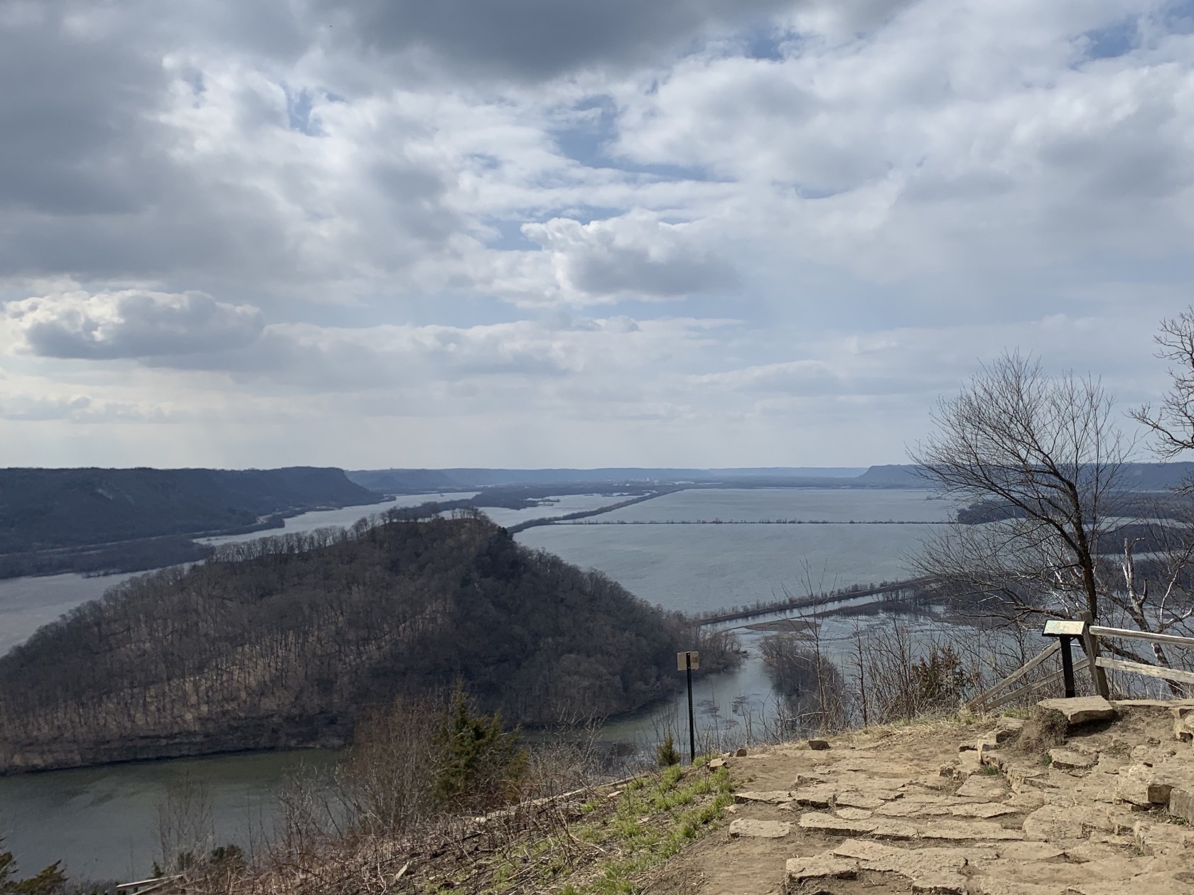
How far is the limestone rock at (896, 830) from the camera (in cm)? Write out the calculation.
Opposite edges: (871, 829), (918, 831)
True size ≈ 29.6 cm
Size in the image = sqrt((918 - 871)^2 + (831 - 829)^2) = 47 px
Focal length ≈ 940 px
Distance = focal length * true size / size in the image = 940 * 29.6 / 47 = 592.0 cm
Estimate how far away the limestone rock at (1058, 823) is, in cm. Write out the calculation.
Opposite edges: (1022, 825), (1086, 831)
True size ≈ 39.1 cm
Size in the image = sqrt((1086 - 1022)^2 + (831 - 825)^2) = 64 px
Distance = focal length * true size / size in the image = 940 * 39.1 / 64 = 574.3 cm
